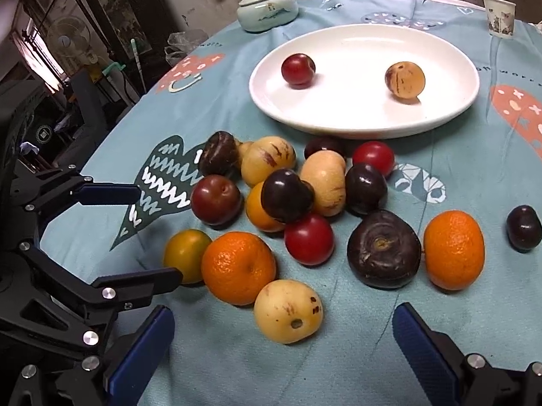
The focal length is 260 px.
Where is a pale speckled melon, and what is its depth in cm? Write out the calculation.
Position in the image: (288, 311)
Edge pixels: (257, 325), (318, 295)
Apparent size = √((318 - 257)² + (325 - 295)²) = 68 px
Real size ≈ 3.7 cm
Depth = focal length × real size / apparent size = 260 × 3.7 / 68 = 14.1 cm
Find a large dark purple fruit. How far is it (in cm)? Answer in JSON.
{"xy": [384, 249], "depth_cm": 14.3}
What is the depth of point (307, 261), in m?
0.16
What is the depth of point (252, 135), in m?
0.26
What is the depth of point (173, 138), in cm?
30.1
